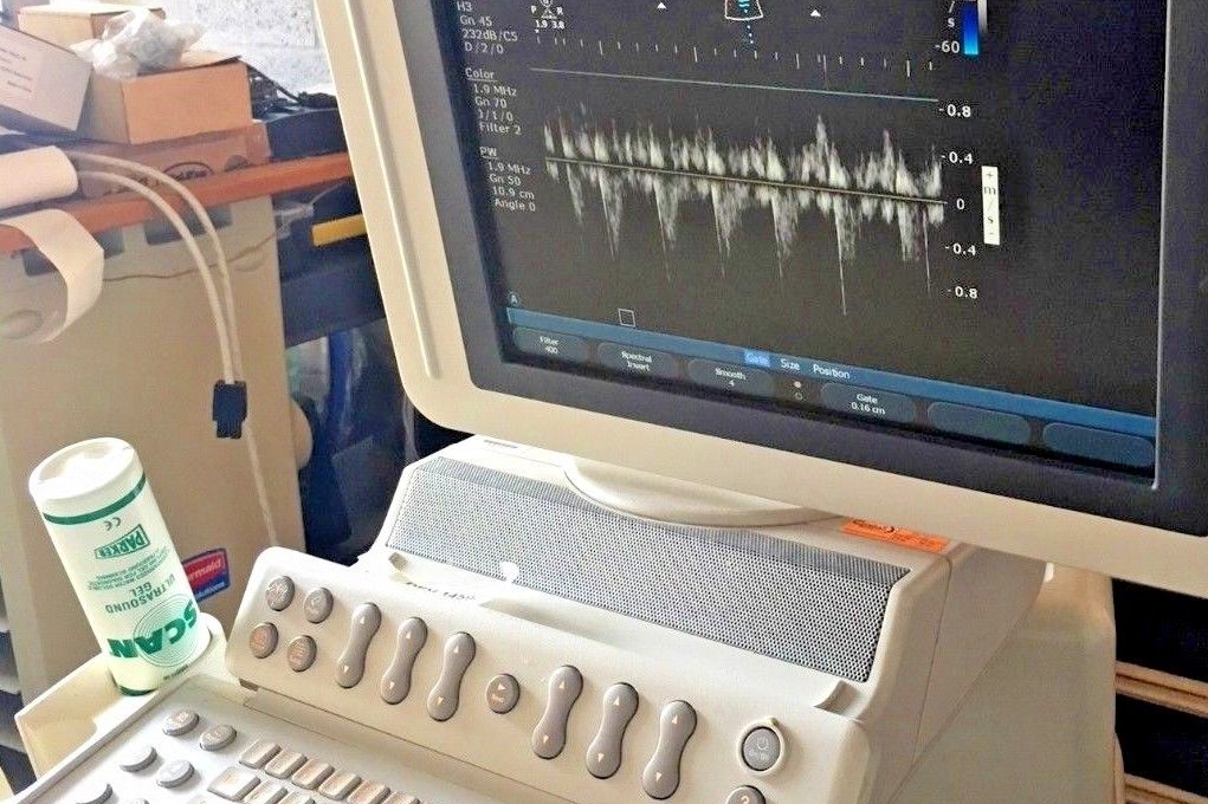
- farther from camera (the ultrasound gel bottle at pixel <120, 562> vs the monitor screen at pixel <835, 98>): The ultrasound gel bottle
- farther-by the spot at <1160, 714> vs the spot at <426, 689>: 48.7 cm
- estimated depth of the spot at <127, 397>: 143.9 cm
